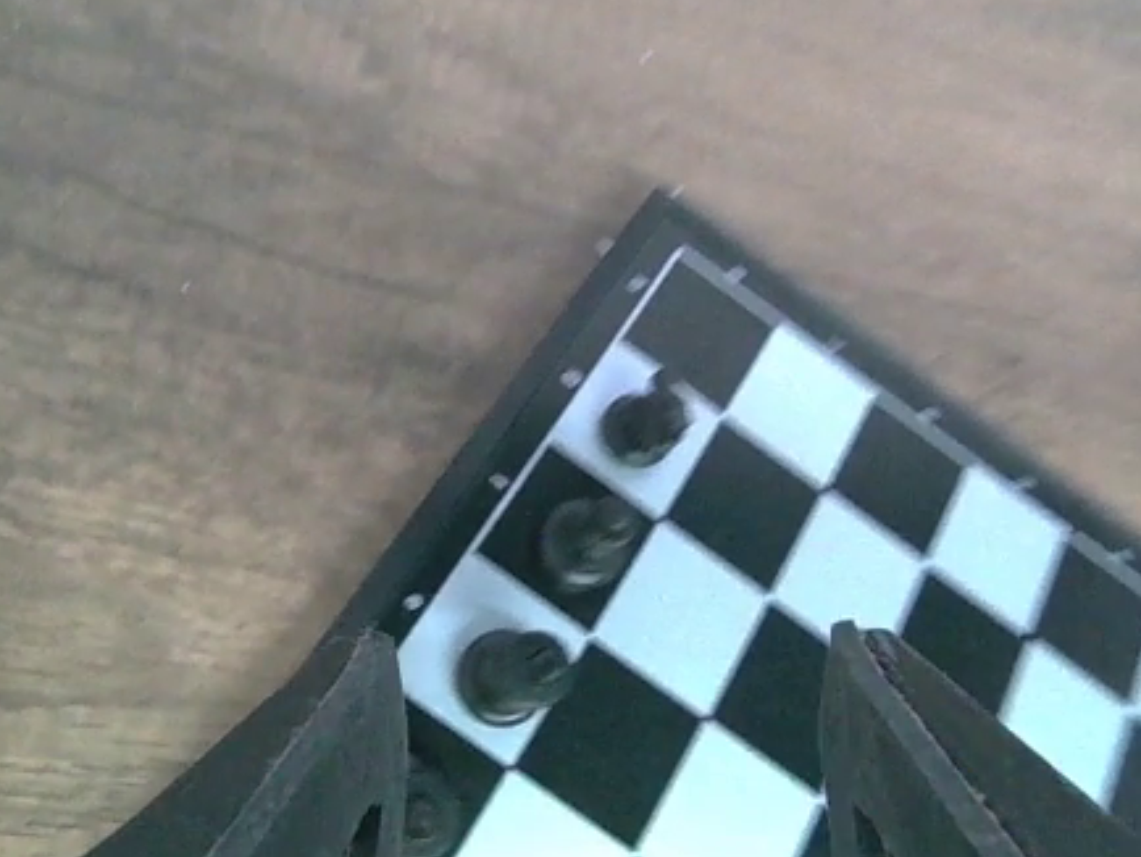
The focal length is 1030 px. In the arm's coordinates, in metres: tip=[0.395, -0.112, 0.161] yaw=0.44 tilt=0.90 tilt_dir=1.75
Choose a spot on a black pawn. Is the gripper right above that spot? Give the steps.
Black pawn: pixel (513, 671)
Going straight down, the gripper lands at: (425, 741)
Error right in the picture ≈ 0.016 m
Error up in the picture ≈ 0.013 m
Picture right, in the arm's axes = (cos(yaw), sin(yaw)) = (cos(0.44), sin(0.44)) = (0.905, 0.426)
Picture up, in the arm's axes = (-sin(yaw), cos(yaw)) = (-0.426, 0.905)
Move = error right × picture right + error up × picture up = 0.016 × (0.905, 0.426) + 0.013 × (-0.426, 0.905) = (0.009, 0.019) m
Target = tip + move = (0.395, -0.112) + (0.009, 0.019) = (0.404, -0.093) m
Distance to move = √(0.009² + 0.019²) = 0.021 m
Lined up (within 0.02 m)? 0.021 ≥ 0.02, so no
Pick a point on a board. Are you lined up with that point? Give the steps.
Board: pixel (829, 492)
Going straight down, the gripper lands at: (425, 741)
Error right in the picture ≈ 0.096 m
Error up in the picture ≈ 0.059 m
Picture right, in the arm's axes = (cos(yaw), sin(yaw)) = (cos(0.44), sin(0.44)) = (0.905, 0.426)
Picture up, in the arm's axes = (-sin(yaw), cos(yaw)) = (-0.426, 0.905)
Move = error right × picture right + error up × picture up = 0.096 × (0.905, 0.426) + 0.059 × (-0.426, 0.905) = (0.062, 0.094) m
Target = tip + move = (0.395, -0.112) + (0.062, 0.094) = (0.457, -0.018) m
Distance to move = √(0.062² + 0.094²) = 0.113 m
Lined up (within 0.02 m)? 0.113 ≥ 0.02, so no
